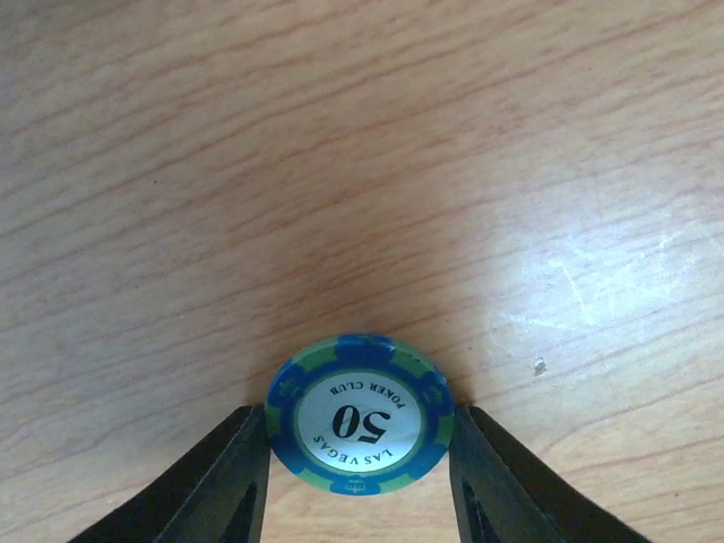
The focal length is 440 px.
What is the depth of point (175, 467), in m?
0.065
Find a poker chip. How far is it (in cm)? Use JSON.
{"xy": [360, 407], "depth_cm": 9.1}
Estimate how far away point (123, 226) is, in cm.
8.1
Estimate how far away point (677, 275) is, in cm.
8.3
